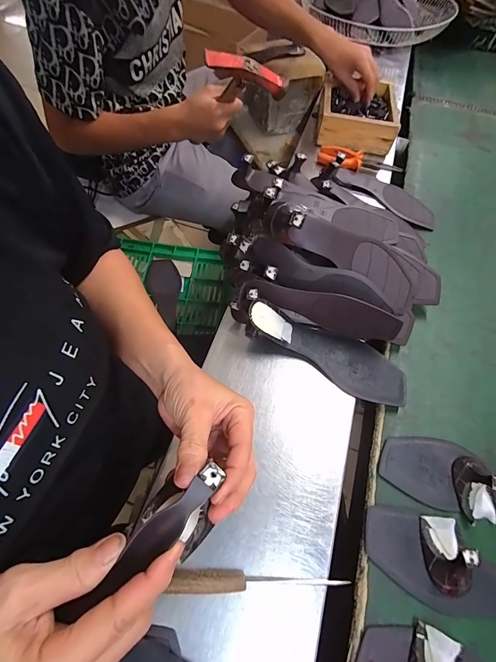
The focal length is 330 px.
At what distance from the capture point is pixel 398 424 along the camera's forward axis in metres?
0.419

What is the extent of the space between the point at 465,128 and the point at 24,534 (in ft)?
3.625

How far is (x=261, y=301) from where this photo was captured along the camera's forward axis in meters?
0.421

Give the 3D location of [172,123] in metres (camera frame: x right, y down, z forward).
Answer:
(-0.136, -0.376, 0.594)

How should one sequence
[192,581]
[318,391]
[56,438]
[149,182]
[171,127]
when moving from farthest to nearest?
[149,182], [171,127], [318,391], [192,581], [56,438]

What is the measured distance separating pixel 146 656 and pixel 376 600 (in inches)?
8.65

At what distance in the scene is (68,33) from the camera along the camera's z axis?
505 mm

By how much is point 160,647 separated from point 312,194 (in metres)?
0.580

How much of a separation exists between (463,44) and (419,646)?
1.676 metres

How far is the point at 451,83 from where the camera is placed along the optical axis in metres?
0.978

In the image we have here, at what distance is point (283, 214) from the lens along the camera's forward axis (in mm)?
396

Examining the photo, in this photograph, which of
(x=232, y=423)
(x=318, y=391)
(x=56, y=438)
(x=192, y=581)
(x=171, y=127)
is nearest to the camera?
(x=56, y=438)

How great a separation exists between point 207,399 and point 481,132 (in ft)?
3.172

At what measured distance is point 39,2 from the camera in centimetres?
47.3

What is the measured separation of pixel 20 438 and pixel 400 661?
386 millimetres

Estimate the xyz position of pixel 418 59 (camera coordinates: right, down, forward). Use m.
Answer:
(0.534, -0.850, 1.027)

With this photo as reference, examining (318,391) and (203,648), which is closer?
(203,648)

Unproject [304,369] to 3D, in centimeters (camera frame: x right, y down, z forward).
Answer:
(7.4, 5.0, 43.0)

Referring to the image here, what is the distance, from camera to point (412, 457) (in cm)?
39.7

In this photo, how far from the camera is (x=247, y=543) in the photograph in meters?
0.328

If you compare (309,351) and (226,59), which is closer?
(309,351)

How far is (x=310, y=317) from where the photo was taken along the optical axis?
0.446 meters
